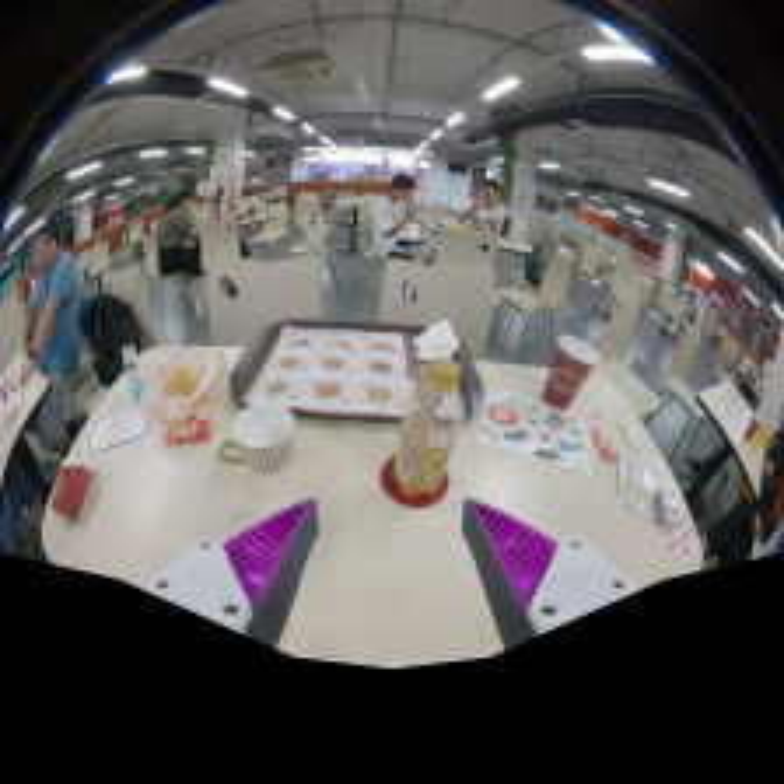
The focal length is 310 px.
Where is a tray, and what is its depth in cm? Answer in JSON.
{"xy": [246, 372], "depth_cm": 49.1}
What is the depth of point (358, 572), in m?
0.280
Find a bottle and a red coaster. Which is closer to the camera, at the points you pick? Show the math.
Bottle: at (435, 418), depth ~ 27.0 cm
Red coaster: at (386, 474), depth ~ 38.7 cm
Comparison: 27.0 < 38.7
Closer: bottle
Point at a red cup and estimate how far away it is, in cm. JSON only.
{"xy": [572, 362], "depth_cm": 46.6}
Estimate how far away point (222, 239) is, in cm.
169.2
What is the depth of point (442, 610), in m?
0.250
